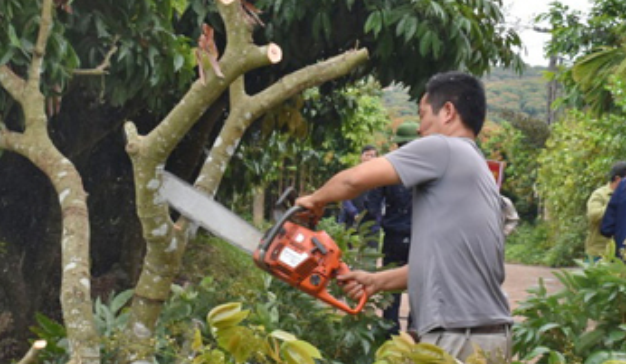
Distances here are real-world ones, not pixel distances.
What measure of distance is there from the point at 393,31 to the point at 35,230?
3179 millimetres

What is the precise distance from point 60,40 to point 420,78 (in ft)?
14.8

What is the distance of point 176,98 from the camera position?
339 inches

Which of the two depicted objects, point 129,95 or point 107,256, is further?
point 107,256

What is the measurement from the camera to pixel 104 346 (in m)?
4.02

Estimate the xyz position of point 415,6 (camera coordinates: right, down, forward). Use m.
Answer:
(0.80, -1.38, 8.16)

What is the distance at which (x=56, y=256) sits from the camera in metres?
7.89

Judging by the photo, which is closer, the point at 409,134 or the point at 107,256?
the point at 409,134

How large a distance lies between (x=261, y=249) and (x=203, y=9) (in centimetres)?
508

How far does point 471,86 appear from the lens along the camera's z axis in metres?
3.73

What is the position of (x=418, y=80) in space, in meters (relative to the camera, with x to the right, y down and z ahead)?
(0.89, -0.85, 8.77)

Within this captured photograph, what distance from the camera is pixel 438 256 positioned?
3561 mm

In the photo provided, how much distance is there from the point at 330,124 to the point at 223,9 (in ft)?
24.0

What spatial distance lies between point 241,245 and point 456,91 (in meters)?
0.94

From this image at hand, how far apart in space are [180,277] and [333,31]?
11.9 ft

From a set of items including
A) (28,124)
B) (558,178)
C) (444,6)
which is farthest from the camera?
(558,178)

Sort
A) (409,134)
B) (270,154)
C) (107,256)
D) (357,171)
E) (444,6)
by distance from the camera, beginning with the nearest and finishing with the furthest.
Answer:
(357,171) < (409,134) < (444,6) < (107,256) < (270,154)

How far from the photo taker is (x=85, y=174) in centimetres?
865

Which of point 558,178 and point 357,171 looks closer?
point 357,171

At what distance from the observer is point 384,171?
11.2ft

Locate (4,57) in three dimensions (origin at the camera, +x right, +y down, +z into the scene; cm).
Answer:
(-134, -54, 459)

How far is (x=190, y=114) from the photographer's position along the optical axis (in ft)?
12.1

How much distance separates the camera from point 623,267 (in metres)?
3.97
